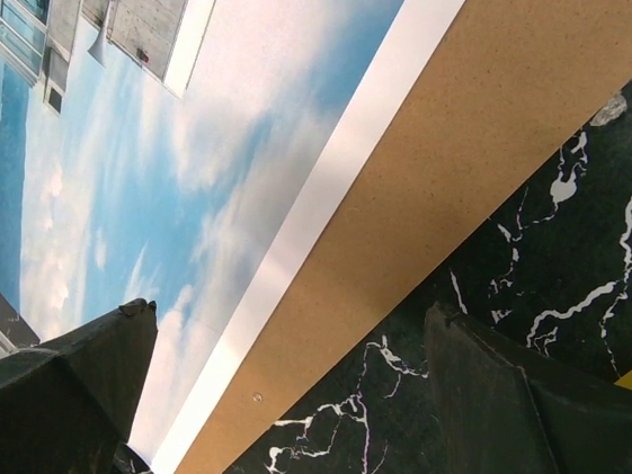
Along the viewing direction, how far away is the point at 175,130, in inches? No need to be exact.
8 in
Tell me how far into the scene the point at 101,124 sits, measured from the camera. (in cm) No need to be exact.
22 cm
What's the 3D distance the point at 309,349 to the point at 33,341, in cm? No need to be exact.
25 cm
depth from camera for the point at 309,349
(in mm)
189 mm
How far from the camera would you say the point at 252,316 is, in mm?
200 mm
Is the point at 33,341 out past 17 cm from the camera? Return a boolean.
true
